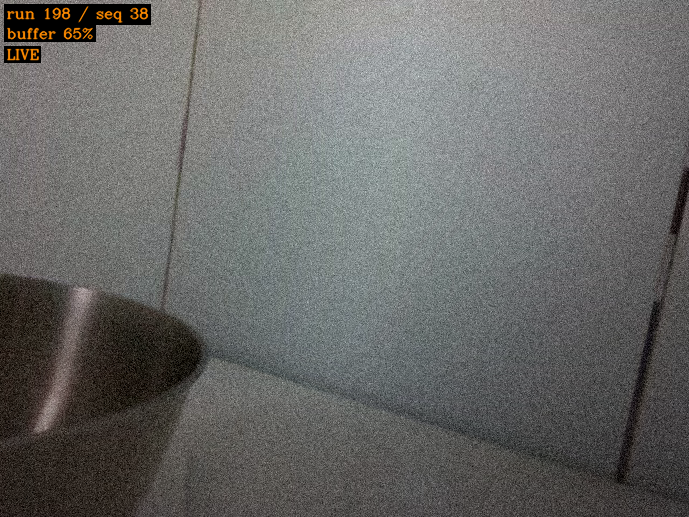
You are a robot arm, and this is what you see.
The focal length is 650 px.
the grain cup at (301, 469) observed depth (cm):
38.4
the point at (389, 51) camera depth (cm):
49.5
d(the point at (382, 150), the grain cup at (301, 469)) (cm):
24.6
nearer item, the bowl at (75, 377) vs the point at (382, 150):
bowl at (75, 377)
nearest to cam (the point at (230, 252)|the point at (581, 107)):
point at (581, 107)
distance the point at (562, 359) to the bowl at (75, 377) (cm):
31.6
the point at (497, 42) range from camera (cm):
46.0
